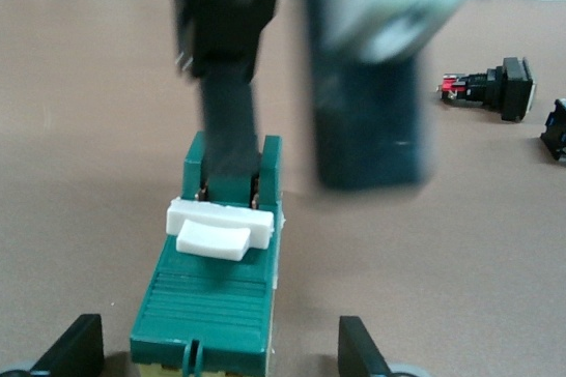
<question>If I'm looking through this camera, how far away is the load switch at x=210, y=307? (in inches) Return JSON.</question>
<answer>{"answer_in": 5.3}</answer>
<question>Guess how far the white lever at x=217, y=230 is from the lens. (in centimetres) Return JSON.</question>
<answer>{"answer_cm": 15.1}</answer>
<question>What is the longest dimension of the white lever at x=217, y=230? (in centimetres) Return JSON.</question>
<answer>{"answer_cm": 4.1}</answer>
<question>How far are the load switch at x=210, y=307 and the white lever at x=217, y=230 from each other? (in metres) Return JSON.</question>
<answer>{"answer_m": 0.030}</answer>
